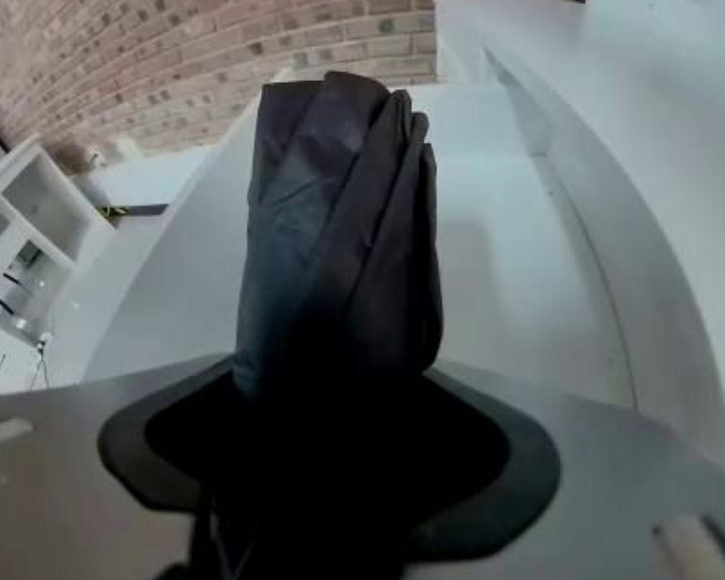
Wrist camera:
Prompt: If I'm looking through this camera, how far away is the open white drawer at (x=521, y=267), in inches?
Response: 8

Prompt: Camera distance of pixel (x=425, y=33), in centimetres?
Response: 48

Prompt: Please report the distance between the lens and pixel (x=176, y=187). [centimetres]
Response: 103

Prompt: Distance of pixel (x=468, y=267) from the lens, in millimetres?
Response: 207

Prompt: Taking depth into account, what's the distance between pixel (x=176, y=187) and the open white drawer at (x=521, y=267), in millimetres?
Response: 1376

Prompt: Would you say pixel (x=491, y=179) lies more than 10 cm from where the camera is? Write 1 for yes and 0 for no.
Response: 1

